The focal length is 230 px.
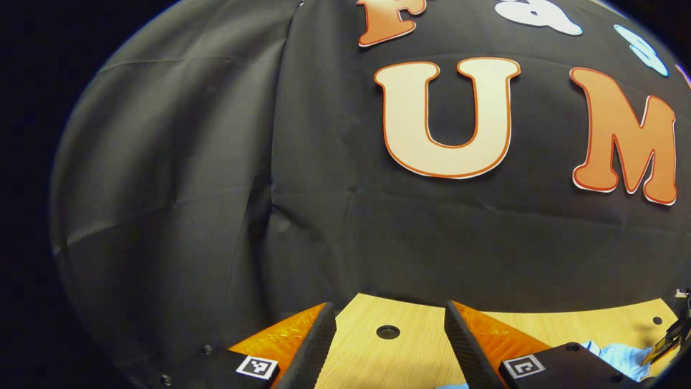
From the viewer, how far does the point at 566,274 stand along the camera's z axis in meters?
0.311

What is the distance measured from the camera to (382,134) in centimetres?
53.2

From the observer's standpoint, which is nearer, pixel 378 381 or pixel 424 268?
pixel 378 381

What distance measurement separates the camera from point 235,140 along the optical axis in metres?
0.481

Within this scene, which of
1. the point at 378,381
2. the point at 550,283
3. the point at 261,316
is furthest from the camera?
the point at 261,316

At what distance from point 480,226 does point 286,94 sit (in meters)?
0.604

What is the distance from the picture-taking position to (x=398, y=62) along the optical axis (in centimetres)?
47.9

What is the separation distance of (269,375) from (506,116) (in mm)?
523

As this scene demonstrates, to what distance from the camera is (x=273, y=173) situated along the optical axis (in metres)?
0.566

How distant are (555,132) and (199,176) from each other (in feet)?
2.438

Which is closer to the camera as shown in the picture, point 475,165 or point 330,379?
point 330,379

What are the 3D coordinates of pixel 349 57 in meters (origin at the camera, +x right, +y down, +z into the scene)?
(-0.011, -0.444, 0.548)

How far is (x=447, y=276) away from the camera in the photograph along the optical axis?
482 mm

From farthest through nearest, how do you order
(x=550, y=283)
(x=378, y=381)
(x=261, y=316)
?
1. (x=261, y=316)
2. (x=550, y=283)
3. (x=378, y=381)

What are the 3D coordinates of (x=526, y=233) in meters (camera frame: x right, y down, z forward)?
(0.378, 0.087, 0.366)

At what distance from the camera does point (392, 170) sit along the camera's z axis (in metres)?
0.526

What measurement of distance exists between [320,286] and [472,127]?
0.601 m

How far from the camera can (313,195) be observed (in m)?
0.575

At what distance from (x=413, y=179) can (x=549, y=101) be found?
1.218ft

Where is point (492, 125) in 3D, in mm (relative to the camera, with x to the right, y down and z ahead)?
(285, -170, 375)

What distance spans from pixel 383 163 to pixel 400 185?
0.242ft

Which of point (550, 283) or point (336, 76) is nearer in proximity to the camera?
point (550, 283)

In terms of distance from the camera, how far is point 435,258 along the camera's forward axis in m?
0.493
